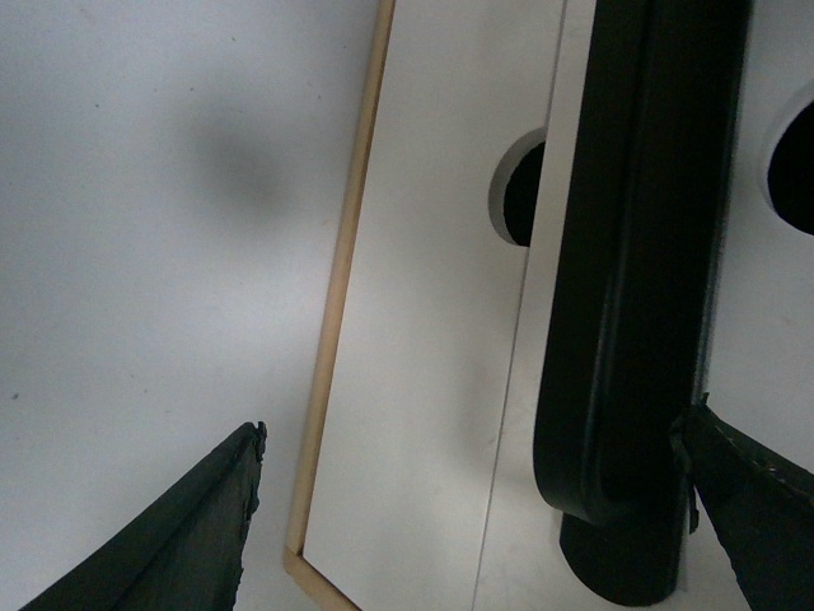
> how far should the hand go to the side and up or down to be in front of the drawer at pixel (x=772, y=306)
Tell me briefly.
Slide 70 millimeters to the right and 17 millimeters up.
> how far should the hand go to the side and up or down to be in front of the handle at pixel (x=635, y=253)
Tell me briefly.
Slide 38 millimeters to the right and 29 millimeters up.
> how far in front of the tool tip is the drawer at pixel (x=772, y=306), along the approach
Tell me briefly.
About 18 millimeters.
> How much further along its pointing direction must the tool tip go to reach the level of the handle at pixel (x=635, y=253)? Tell me briefly.
I'd say 19 millimeters.
